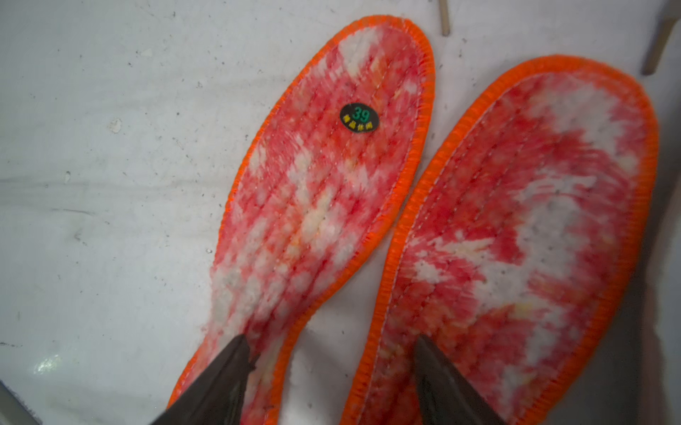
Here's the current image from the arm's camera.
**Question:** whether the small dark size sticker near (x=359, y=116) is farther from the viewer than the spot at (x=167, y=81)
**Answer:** No.

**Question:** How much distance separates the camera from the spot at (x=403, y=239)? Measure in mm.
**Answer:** 95 mm.

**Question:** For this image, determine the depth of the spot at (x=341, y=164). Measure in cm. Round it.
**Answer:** 11 cm.

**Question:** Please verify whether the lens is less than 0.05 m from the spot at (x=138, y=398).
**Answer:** No.

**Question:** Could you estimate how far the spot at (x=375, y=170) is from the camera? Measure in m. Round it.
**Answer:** 0.10 m.

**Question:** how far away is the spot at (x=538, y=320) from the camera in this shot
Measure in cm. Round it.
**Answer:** 8 cm.

